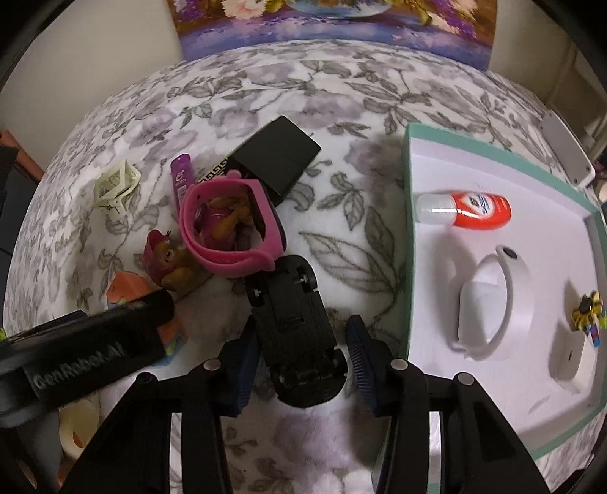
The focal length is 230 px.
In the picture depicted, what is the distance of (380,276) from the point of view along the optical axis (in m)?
0.132

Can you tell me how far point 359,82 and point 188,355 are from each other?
30.0 cm

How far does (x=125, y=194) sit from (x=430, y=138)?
0.268m

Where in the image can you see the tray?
(408, 235)

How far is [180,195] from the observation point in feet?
0.513

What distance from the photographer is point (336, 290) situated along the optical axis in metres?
0.132

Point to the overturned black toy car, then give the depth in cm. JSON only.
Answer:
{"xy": [294, 330], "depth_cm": 10.0}

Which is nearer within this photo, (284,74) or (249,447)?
(249,447)

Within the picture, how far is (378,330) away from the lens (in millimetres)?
122

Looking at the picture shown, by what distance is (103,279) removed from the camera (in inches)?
6.11

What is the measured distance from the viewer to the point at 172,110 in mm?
215

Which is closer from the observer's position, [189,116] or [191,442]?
[191,442]

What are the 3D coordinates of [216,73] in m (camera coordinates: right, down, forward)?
(-0.131, -0.284, 0.249)

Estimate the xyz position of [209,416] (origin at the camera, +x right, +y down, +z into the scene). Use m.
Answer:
(-0.026, 0.044, 0.052)

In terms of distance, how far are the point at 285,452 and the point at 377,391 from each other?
0.281 feet

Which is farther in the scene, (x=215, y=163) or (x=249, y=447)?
(x=215, y=163)

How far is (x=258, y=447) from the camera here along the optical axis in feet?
0.345

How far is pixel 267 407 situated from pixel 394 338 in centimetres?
8.3

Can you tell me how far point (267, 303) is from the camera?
10.7 centimetres
